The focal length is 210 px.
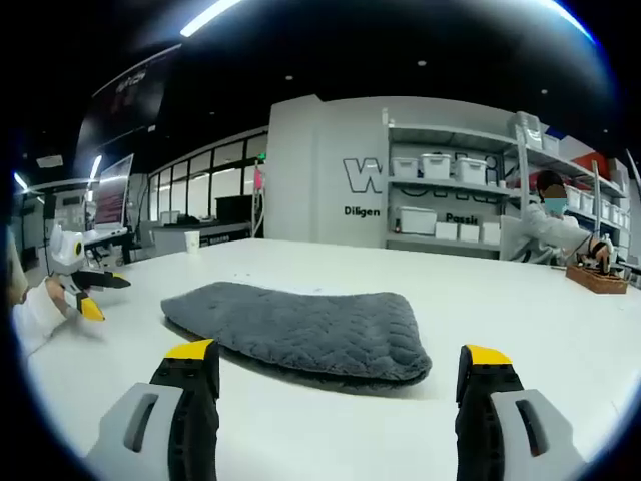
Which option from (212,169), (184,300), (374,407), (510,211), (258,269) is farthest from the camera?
(212,169)

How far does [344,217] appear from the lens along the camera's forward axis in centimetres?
273.3

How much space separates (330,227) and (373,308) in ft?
8.403

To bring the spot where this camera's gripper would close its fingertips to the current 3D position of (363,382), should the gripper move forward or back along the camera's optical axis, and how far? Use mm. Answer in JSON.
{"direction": "forward", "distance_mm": 51}

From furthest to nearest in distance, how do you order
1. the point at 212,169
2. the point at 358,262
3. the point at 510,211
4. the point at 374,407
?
1. the point at 212,169
2. the point at 510,211
3. the point at 358,262
4. the point at 374,407

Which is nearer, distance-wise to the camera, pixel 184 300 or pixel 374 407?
pixel 374 407

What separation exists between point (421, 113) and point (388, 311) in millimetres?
2891

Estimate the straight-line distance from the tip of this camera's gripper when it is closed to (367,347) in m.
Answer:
0.089

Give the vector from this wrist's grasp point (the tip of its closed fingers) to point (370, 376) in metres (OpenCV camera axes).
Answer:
(0.024, 0.063, 0.044)

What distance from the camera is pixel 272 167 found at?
274.7 centimetres

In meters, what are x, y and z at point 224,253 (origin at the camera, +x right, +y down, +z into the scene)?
(-0.430, 0.014, 0.776)

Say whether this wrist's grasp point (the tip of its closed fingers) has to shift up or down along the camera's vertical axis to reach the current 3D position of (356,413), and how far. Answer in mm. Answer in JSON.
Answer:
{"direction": "down", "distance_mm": 89}

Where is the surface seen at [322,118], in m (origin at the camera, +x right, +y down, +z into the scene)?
(-0.141, -1.832, 2.565)

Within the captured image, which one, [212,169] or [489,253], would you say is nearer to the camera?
[489,253]

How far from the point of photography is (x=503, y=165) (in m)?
1.880

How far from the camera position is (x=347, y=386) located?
18.1cm

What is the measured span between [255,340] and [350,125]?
2906 mm

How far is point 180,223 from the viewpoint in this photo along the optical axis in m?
2.351

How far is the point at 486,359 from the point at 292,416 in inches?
6.17

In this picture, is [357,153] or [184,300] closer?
[184,300]

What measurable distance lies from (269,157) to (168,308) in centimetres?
292.5

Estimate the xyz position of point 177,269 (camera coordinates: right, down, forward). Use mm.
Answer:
(-476, 60, 527)

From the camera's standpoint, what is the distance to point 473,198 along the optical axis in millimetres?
2147

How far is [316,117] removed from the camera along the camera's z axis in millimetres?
2515

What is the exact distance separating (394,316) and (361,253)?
63.6 cm

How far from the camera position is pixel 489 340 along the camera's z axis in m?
0.231

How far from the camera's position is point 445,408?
136mm
